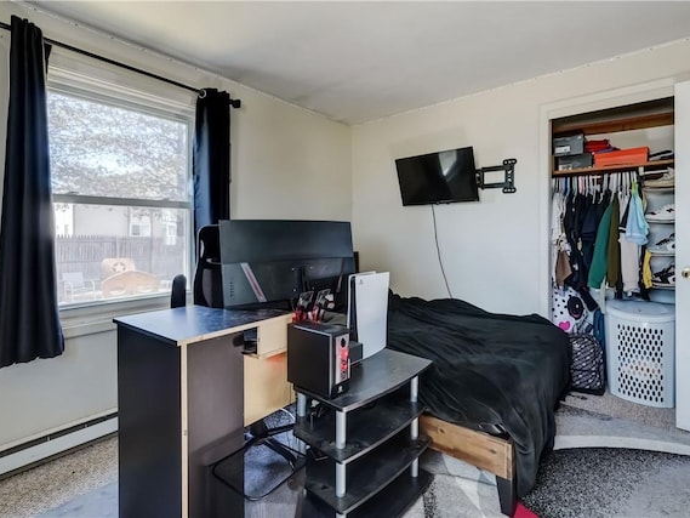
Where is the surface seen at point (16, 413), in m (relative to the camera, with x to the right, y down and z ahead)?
(-1.73, 0.81, 2.04)

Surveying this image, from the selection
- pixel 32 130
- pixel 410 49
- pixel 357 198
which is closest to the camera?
pixel 32 130

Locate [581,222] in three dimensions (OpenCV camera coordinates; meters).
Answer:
(1.80, -0.28, 2.75)

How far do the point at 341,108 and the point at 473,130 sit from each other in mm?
1268

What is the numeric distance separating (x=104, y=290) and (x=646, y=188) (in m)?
3.76

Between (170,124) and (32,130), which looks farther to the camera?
(170,124)

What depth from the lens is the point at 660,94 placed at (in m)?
2.36

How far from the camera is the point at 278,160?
3.42 meters

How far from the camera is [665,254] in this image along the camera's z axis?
2.49m

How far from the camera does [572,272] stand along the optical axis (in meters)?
2.80

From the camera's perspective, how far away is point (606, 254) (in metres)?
2.62

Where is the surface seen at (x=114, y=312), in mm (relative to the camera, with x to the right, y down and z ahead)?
(-1451, 337, 2414)

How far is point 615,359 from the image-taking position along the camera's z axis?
8.23 feet

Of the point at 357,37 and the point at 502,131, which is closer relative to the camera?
the point at 357,37

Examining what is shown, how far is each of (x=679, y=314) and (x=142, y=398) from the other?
9.23 feet

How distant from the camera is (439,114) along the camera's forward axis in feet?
11.3

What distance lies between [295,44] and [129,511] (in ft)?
8.49

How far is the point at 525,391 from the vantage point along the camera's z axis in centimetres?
173

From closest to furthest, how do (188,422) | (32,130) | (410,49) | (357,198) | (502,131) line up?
(188,422), (32,130), (410,49), (502,131), (357,198)

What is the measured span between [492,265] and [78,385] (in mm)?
3066

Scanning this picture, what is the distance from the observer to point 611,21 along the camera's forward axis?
208cm

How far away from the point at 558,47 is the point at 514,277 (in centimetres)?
167

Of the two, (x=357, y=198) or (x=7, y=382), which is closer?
(x=7, y=382)
